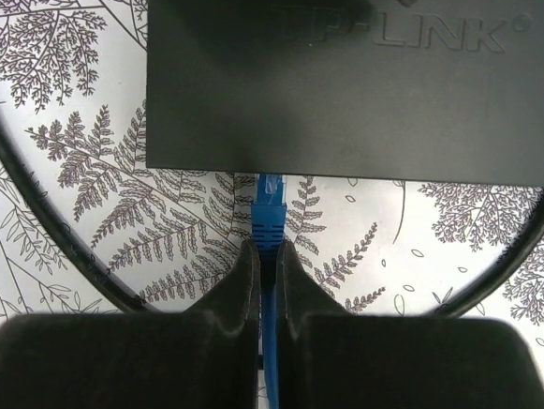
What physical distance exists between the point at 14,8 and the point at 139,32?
48mm

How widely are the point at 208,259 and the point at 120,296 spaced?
4.0 cm

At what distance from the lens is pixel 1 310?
0.16 meters

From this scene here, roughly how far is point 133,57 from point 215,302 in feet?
0.35

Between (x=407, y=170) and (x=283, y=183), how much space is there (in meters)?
0.04

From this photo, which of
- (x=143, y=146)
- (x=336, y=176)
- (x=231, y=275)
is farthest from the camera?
(x=143, y=146)

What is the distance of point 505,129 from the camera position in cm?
12.4

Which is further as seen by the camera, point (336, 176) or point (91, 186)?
point (91, 186)

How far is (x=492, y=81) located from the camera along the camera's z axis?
0.395 ft

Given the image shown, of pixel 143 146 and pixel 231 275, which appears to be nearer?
pixel 231 275

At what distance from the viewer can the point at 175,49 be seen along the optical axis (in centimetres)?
11.8

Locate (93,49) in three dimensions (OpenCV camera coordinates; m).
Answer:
(-0.070, -0.060, 0.142)

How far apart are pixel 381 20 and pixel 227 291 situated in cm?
9.7

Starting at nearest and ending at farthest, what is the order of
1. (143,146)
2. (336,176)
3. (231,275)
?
(231,275)
(336,176)
(143,146)

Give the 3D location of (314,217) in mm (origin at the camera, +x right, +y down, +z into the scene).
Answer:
(17, 5, 152)

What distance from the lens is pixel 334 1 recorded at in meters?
0.12

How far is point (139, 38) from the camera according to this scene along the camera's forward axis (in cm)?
14.2

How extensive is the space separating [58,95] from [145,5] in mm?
49

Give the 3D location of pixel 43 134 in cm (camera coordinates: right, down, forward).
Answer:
(-9.1, -2.8, 14.6)

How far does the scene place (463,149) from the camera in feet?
0.41

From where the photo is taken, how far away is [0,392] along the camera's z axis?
0.03 meters

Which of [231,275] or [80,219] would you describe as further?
[80,219]

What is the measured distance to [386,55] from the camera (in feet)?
0.39
